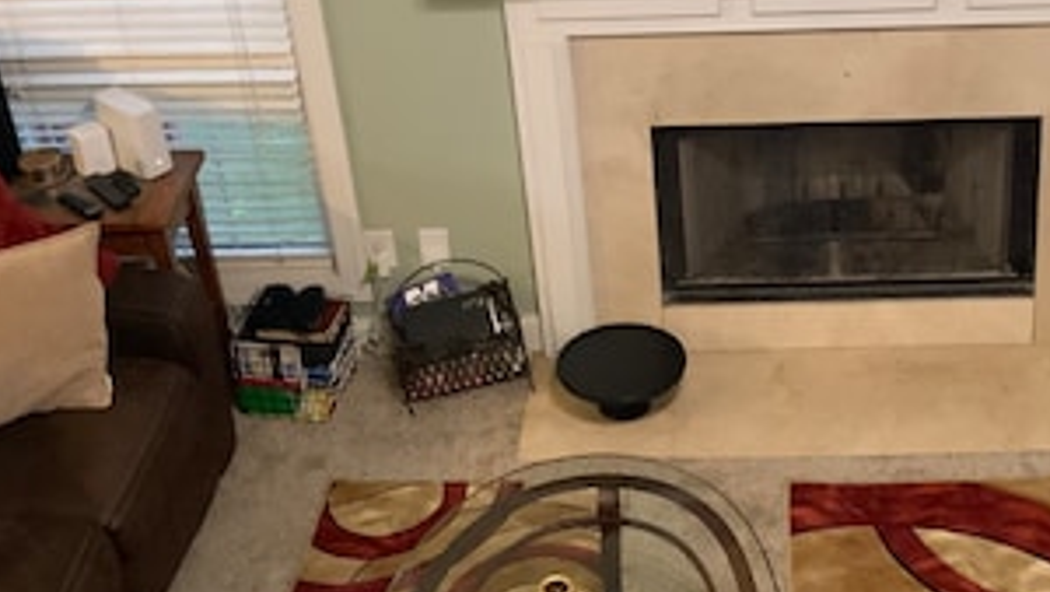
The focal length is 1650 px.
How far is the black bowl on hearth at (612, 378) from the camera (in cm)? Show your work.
Endpoints: (552, 369), (686, 369)
Physical span ≈ 34.2 cm
Span in the image = 686 − 552 = 134 px
Depth = focal length × physical span ÷ span in the image = 1650 × 34.2 ÷ 134 = 421.1 cm
